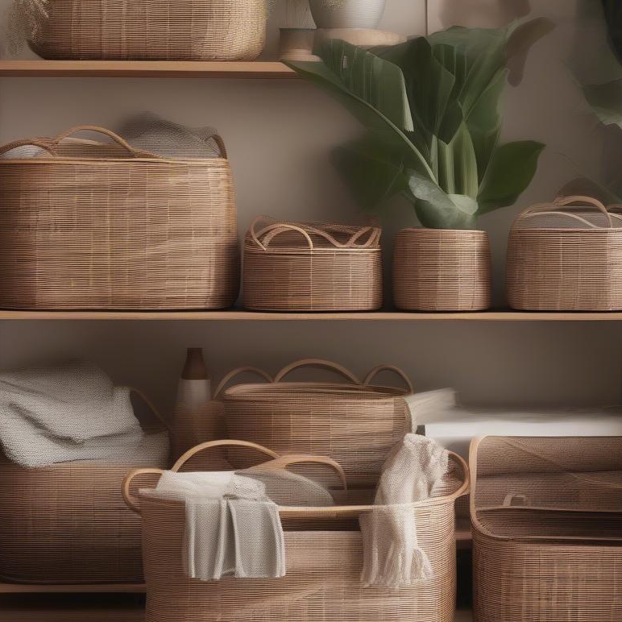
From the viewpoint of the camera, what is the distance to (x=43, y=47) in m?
2.49

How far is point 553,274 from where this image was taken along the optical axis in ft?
8.00

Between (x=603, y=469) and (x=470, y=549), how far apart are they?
40cm

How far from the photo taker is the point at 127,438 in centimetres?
256

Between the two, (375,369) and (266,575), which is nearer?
(266,575)

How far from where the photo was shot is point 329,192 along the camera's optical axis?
2.80 m

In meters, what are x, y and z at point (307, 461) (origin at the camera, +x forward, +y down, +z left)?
(2.36, 0.33, 0.01)

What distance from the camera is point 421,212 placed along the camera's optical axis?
257cm

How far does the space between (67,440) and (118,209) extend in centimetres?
55

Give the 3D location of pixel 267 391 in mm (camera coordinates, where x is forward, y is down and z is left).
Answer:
(2637, 195, 105)

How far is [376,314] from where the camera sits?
246cm

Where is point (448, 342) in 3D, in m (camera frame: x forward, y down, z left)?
(2.83, 0.08, -0.36)

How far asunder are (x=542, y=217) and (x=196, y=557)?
3.63ft

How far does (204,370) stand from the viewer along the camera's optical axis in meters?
2.65

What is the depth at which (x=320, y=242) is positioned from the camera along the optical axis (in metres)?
2.63

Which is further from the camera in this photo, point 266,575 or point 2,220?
point 2,220

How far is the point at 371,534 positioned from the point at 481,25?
134 cm

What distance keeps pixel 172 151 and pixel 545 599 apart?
1308 millimetres

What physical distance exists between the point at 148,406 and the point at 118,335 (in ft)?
0.68

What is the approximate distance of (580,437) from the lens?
2.43 meters

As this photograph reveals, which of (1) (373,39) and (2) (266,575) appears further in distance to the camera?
(1) (373,39)
